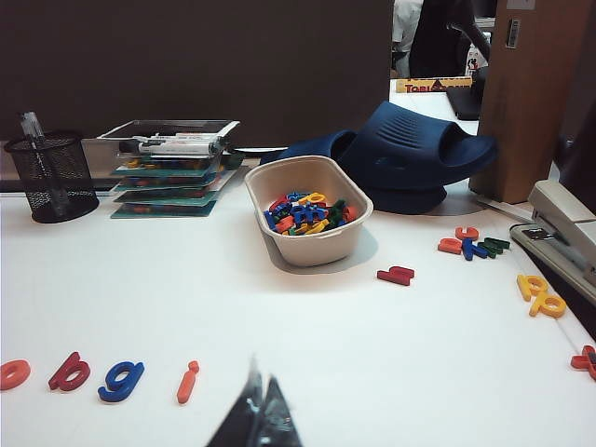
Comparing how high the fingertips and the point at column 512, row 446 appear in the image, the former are higher.
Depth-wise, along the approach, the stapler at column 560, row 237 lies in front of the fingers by 29.8 cm.
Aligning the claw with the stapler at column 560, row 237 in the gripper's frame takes 25.9 cm to the right and 15.4 cm down.
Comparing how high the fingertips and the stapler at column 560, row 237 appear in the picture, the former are lower.
